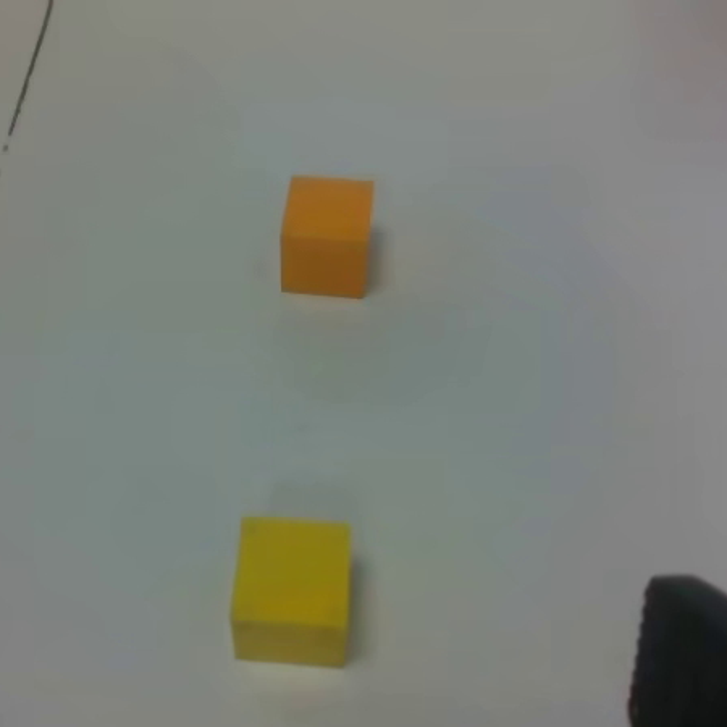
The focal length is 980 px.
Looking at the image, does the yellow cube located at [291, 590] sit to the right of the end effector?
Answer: yep
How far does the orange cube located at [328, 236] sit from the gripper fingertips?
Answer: 26.7 cm
